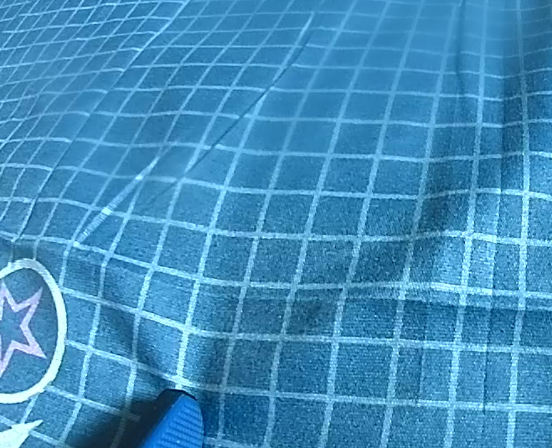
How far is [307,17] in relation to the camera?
20.9cm

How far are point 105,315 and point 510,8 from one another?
0.195 metres

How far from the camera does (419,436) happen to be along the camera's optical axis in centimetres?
11.4

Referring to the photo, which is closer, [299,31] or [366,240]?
[366,240]

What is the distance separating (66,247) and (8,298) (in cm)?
2.9

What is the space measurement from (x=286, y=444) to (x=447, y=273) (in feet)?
0.205

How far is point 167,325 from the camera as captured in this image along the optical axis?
0.146 metres

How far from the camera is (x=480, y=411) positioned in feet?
0.370

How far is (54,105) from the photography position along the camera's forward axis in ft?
0.693

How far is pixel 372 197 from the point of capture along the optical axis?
15.1cm

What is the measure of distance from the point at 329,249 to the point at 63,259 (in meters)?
0.091

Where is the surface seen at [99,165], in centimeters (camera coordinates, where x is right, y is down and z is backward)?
(-6.7, -2.2, -18.4)

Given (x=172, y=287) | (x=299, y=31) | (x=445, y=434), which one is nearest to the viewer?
(x=445, y=434)

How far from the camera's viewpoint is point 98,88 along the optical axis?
0.211 metres

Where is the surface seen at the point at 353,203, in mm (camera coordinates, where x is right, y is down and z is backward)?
(23, -6, -152)

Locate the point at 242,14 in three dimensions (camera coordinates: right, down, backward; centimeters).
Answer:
(-1.9, -9.3, -21.8)

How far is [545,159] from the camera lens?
0.466 ft

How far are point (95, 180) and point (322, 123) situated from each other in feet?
0.276

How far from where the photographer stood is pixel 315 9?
211mm

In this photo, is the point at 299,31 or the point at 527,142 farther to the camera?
the point at 299,31

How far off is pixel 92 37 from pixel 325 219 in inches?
6.50

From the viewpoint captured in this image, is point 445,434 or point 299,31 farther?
point 299,31

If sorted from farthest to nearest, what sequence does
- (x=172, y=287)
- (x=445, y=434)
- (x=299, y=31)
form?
1. (x=299, y=31)
2. (x=172, y=287)
3. (x=445, y=434)
